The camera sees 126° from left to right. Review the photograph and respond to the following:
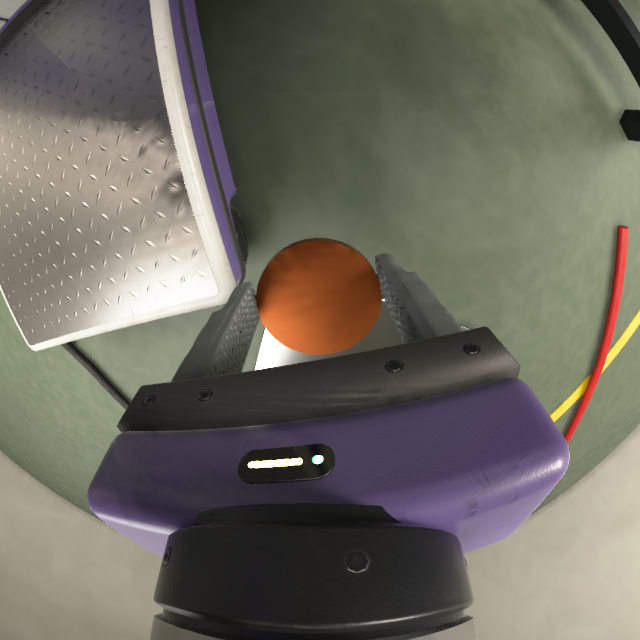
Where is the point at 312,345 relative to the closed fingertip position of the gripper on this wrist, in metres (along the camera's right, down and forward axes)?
(-0.002, 0.040, 0.014)

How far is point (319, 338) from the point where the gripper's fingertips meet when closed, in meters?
0.037

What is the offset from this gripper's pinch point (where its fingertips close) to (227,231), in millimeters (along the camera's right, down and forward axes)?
(-116, -91, 164)

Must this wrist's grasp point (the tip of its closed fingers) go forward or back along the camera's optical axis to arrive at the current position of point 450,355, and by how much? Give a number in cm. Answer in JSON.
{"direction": "back", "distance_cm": 11.8}

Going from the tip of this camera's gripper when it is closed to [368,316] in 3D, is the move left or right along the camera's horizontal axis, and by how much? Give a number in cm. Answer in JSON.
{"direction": "right", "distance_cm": 3.4}

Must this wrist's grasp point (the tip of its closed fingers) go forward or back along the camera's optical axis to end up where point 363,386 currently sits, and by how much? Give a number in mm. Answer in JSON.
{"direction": "back", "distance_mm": 119}

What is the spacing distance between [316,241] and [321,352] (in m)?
0.078

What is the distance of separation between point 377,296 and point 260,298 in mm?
74

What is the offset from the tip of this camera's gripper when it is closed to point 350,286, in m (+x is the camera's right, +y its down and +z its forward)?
(0.021, 0.002, -0.008)

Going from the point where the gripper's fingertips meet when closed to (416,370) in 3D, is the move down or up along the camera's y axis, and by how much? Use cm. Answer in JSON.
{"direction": "down", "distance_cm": 3.4}

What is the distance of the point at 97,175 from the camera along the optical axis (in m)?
0.254

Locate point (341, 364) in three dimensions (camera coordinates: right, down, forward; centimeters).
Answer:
(0.5, 1.1, 7.4)

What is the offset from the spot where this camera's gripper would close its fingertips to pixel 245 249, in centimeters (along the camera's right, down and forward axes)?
(-12.2, -9.5, 28.2)

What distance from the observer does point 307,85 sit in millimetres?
363

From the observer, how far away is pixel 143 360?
626 mm

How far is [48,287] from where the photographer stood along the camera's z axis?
323 millimetres

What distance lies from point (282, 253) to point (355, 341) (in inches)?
3.03

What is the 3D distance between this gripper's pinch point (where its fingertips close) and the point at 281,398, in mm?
124

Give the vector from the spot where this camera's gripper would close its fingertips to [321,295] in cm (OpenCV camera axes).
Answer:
(0.4, 0.7, -0.5)

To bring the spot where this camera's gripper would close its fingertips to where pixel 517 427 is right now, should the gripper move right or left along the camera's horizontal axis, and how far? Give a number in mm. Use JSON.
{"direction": "right", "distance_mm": 40}
